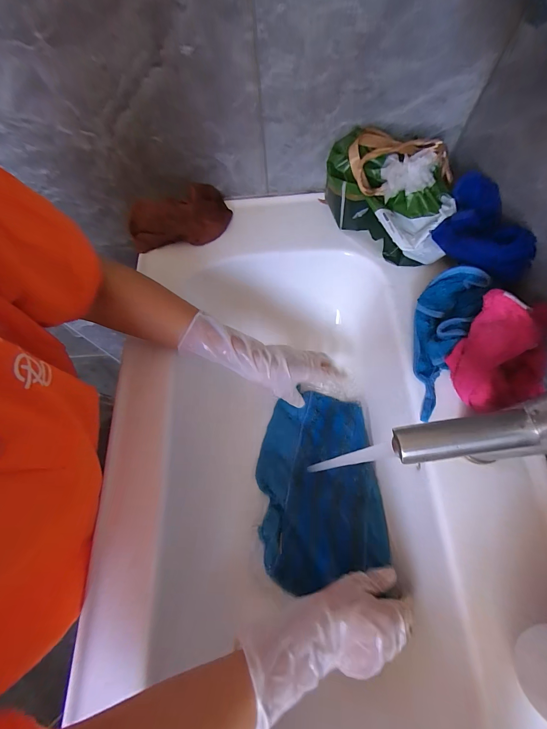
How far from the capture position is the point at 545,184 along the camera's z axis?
295 mm

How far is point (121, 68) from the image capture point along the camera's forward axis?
1.086 ft

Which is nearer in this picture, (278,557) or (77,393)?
(77,393)

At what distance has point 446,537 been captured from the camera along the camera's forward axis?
32.4 centimetres

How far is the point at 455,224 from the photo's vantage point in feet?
1.136

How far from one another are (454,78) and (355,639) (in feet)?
2.060

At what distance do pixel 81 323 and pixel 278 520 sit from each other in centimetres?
71.9

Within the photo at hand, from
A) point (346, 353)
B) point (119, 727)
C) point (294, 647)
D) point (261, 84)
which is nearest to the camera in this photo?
point (119, 727)

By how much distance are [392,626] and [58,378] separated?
1.283ft

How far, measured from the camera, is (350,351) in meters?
0.501

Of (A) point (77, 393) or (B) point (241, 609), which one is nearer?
(A) point (77, 393)

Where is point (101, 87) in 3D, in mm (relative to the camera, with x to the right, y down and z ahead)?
(-203, -328, 346)

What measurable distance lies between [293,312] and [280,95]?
11.15 inches

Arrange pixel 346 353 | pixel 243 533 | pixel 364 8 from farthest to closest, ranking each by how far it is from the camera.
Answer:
pixel 346 353 → pixel 243 533 → pixel 364 8

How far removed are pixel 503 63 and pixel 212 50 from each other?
1.061 ft

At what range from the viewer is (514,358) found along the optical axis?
28.1 centimetres

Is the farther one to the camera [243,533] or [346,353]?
[346,353]

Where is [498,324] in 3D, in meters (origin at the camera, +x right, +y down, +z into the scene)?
(0.221, -0.039, 0.288)

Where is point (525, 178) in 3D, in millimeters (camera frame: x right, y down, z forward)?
(276, -204, 321)

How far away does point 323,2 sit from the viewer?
0.944 feet

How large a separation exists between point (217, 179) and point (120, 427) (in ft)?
1.375

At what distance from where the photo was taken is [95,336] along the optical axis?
0.863m

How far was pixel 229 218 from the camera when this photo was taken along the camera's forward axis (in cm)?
46.8
